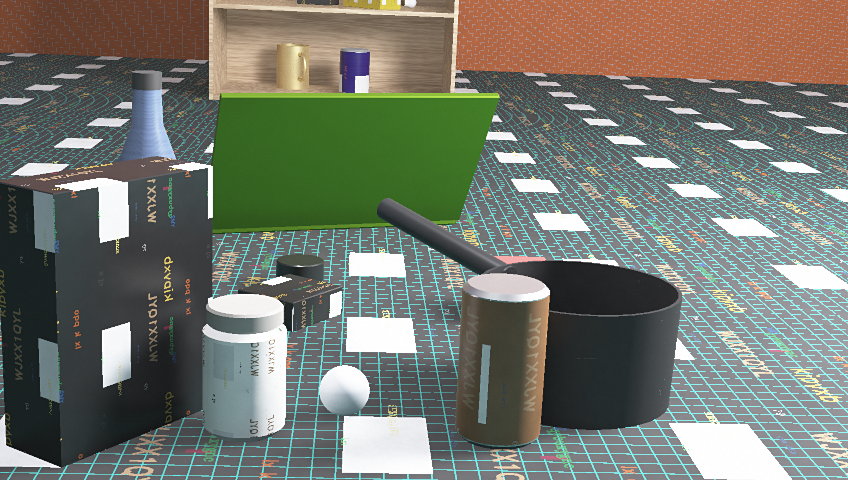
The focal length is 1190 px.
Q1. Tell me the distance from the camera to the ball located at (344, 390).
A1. The range from the camera to the ball located at (344, 390) is 36.7 inches.

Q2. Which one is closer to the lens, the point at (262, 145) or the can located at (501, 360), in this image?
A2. In this photo, of the point at (262, 145) and the can located at (501, 360), the one closer to the camera is the can located at (501, 360).

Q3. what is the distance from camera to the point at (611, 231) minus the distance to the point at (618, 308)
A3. The front-to-back separation from the point at (618, 308) back to the point at (611, 231) is 22.0 inches.

